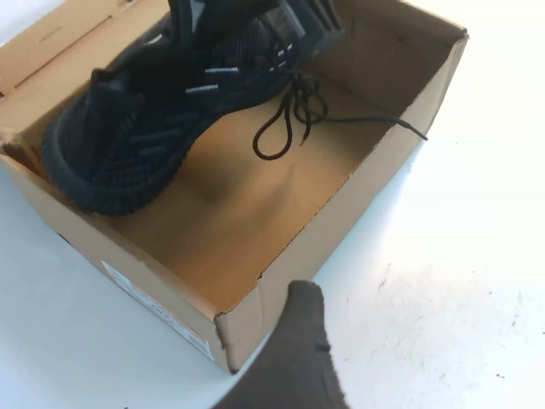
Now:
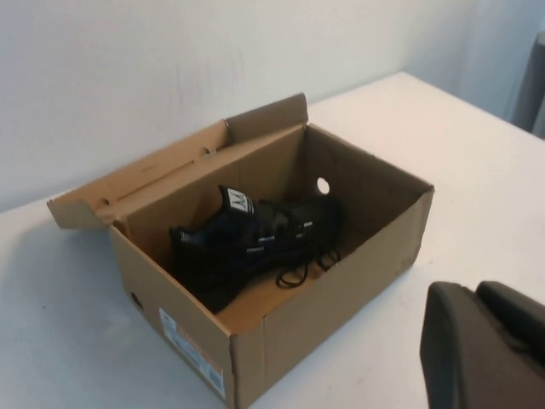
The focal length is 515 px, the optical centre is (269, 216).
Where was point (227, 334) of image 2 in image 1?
[211, 316]
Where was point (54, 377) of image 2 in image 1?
out of view
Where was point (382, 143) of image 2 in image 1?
out of view
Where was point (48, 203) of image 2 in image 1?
out of view
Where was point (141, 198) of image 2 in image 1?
[38, 97]
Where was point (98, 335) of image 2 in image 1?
[26, 293]
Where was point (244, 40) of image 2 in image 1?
out of view
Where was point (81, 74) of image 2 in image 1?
out of view
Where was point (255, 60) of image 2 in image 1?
out of view
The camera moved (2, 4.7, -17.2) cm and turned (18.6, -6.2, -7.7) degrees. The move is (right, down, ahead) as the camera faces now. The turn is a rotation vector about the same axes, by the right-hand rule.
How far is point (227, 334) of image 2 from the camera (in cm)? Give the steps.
Match in image 1: (211, 316)
Lens distortion: small
Corrected for the turn = (211, 316) rotated by (-18.6, 6.2, 7.7) degrees = (237, 500)
Parallax in y = 500 − 334 = 166 px
Pixels from centre = 500 − 216 = 284 px
Depth = (focal length × move down − pixels from centre × move ahead) / parallax = (515 × 4.7 − 284 × (-17.2)) / 166 = (2420.5 − (-4884.8)) / 166 = 7305.3 / 166 = 44.0 cm
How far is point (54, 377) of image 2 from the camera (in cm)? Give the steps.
Match in image 1: out of view, so can't triangulate
Estimated depth ≈ 56.1 cm
